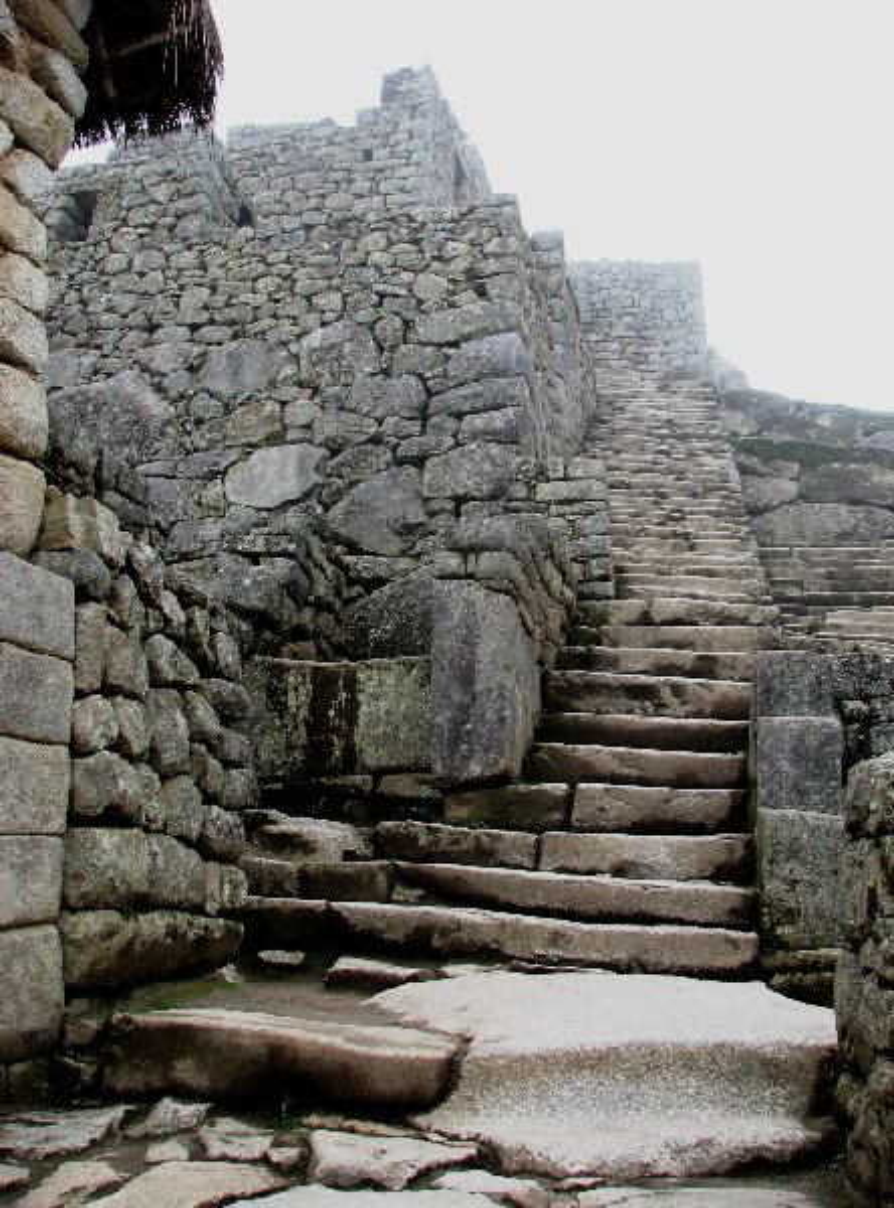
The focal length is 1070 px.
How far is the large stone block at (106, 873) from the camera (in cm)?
327.0
